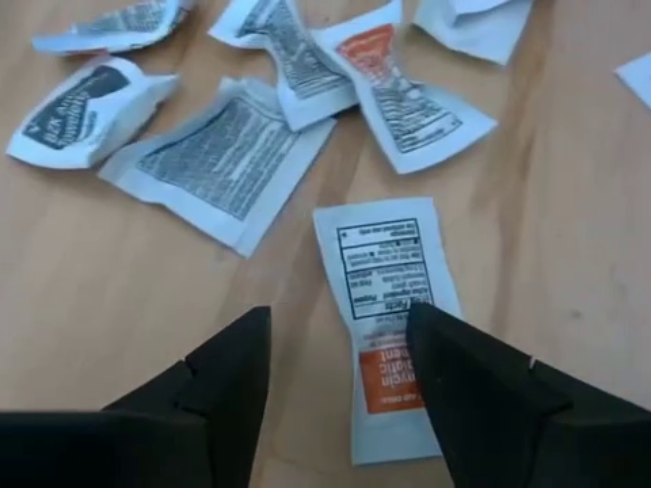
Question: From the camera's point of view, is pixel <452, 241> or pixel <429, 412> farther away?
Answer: pixel <452, 241>

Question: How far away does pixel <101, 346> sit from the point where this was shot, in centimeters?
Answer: around 11.8 centimetres

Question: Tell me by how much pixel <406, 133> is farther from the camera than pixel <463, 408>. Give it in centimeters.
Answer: around 4.9 centimetres

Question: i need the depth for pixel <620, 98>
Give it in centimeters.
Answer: around 13.1 centimetres

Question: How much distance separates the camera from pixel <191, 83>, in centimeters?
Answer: around 14.8 centimetres

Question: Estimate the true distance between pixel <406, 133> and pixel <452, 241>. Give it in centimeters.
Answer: around 3.4 centimetres

